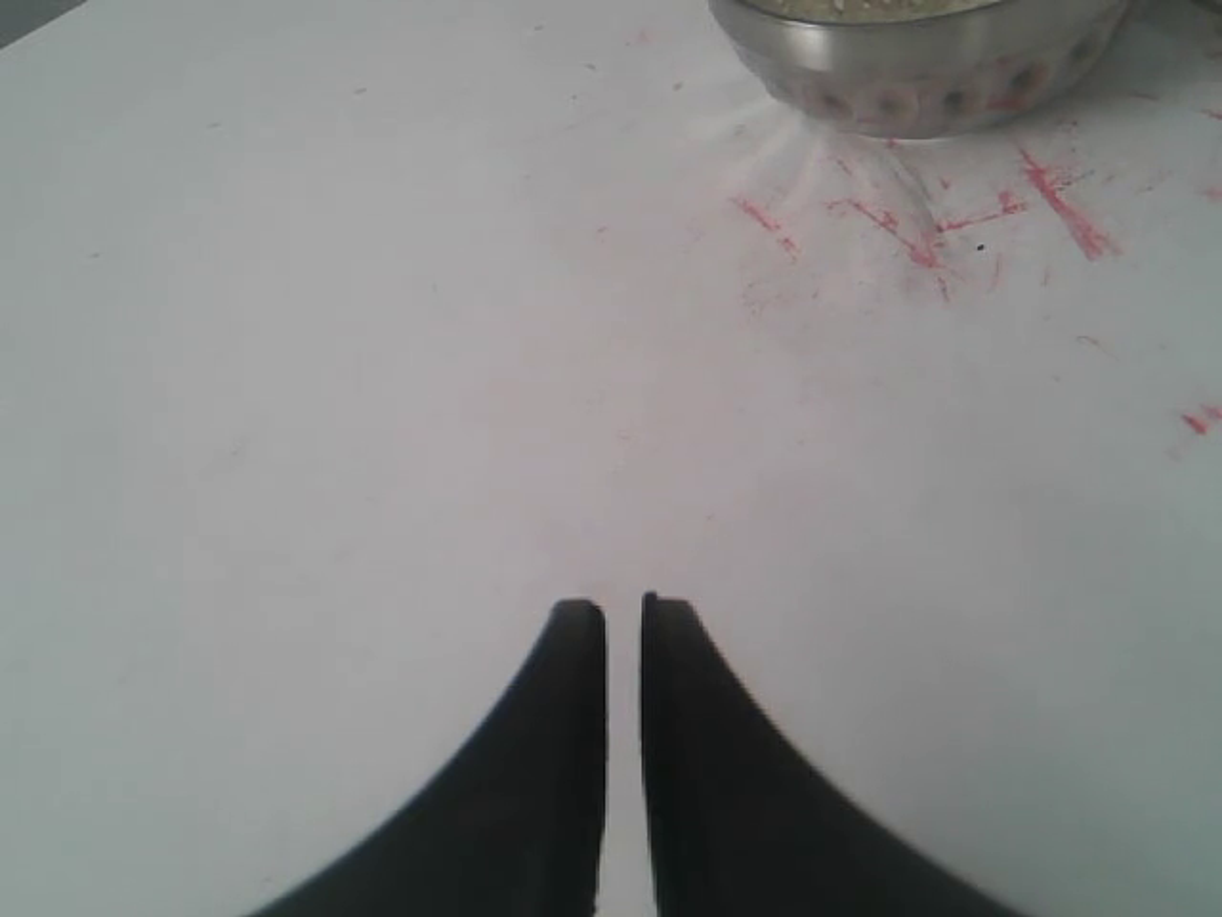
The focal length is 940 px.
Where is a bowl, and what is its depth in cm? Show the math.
Location: (917, 65)
Opposite edges: (751, 70), (1089, 70)
Size in the image = 1089 - 751 = 338 px
Real size ≈ 11.9 cm
Depth = focal length × real size / size in the image = 940 × 11.9 / 338 = 33.1 cm
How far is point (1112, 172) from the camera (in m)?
0.344
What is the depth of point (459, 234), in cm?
42.4
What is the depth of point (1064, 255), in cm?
33.2
